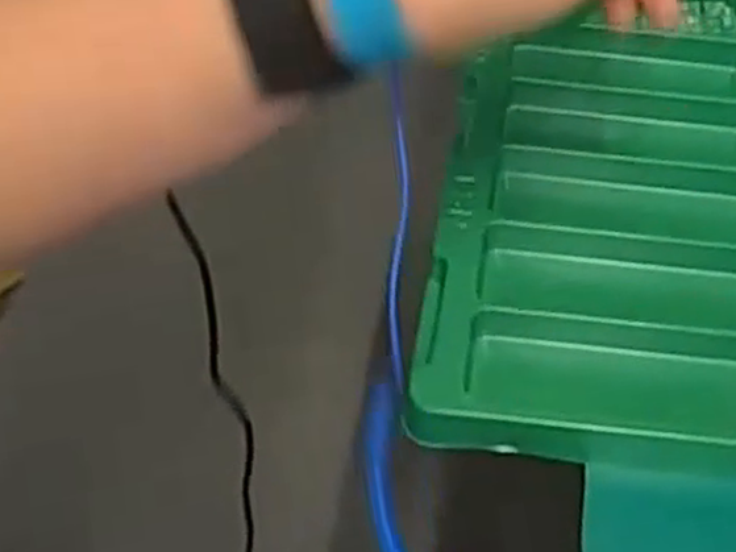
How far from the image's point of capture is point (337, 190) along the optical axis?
1002mm

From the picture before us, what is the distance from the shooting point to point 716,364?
362mm

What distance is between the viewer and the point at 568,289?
0.396m

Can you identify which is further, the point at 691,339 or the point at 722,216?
the point at 722,216

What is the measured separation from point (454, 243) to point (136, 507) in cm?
64.5

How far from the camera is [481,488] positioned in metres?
1.054

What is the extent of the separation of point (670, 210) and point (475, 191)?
0.087 meters

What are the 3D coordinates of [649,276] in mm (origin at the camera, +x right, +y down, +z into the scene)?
(111, 0, 391)

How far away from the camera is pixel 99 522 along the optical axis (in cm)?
93.6

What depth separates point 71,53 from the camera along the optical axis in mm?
314

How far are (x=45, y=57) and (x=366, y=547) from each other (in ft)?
2.329

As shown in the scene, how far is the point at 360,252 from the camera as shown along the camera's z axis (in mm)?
1005

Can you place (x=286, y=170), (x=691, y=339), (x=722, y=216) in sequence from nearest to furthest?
(x=691, y=339) → (x=722, y=216) → (x=286, y=170)

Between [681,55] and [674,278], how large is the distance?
12.9 centimetres

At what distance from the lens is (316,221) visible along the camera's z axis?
1008mm

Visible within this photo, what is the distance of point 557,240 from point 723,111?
108 mm

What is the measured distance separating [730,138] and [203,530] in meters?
0.659

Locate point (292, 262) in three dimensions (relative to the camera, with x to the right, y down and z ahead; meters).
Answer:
(-0.072, -0.013, 1.015)

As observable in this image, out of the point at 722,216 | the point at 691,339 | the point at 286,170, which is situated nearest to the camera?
the point at 691,339

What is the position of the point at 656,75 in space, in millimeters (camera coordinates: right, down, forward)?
(136, -95, 467)

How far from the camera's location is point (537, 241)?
1.307 feet
